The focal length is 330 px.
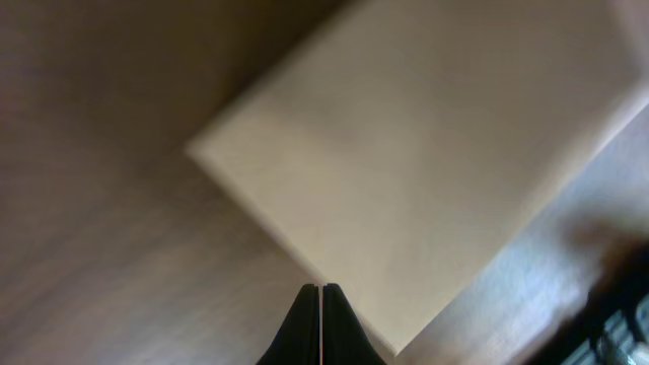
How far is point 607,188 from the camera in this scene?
0.318 metres

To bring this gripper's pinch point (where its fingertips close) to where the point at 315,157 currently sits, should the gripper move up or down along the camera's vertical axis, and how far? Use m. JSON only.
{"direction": "up", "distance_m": 0.044}

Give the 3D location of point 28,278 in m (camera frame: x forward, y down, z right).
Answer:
(0.203, 0.059, -0.184)

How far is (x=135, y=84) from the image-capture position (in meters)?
0.202

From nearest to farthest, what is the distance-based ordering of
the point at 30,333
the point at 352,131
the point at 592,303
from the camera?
the point at 352,131, the point at 30,333, the point at 592,303

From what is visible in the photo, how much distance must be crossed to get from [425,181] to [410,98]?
0.038 metres

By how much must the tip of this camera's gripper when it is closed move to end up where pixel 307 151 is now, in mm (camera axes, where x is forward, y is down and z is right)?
(37, -46, -6)

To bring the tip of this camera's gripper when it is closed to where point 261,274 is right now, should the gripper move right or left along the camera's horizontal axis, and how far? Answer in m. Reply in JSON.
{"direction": "left", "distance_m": 0.046}

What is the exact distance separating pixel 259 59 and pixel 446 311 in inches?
10.18

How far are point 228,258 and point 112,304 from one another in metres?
0.081

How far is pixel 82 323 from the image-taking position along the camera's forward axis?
21.5 centimetres

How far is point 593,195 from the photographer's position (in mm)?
315

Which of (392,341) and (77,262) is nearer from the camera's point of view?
(392,341)

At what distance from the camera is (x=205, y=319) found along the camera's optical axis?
23.6cm

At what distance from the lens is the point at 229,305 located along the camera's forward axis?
23.9 centimetres

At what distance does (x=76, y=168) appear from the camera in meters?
0.201

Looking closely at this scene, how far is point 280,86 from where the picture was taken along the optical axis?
4.97 inches

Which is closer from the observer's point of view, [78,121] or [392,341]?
[392,341]

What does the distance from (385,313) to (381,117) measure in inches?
3.55

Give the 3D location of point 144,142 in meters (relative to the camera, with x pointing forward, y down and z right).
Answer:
(0.208, -0.026, -0.114)

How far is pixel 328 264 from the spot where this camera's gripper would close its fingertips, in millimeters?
50

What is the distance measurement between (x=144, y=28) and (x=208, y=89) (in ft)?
0.164

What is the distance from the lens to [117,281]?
217 mm

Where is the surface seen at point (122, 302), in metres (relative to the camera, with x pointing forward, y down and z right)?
(0.220, 0.080, -0.136)

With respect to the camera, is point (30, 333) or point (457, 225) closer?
point (457, 225)

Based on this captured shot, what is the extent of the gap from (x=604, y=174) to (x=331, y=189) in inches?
12.65

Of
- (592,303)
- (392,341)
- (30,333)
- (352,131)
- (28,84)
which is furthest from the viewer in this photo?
(592,303)
